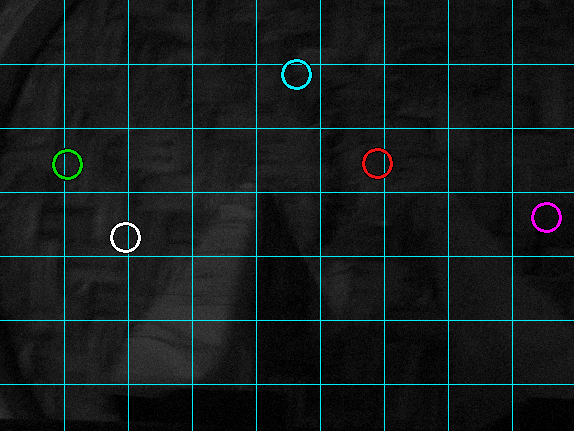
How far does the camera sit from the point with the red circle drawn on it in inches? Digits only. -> 5.4
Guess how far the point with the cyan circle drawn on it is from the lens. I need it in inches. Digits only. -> 5.7
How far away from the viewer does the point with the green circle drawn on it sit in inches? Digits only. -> 6.0
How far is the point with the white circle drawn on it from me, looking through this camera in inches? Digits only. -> 5.8
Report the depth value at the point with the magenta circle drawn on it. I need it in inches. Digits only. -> 5.2
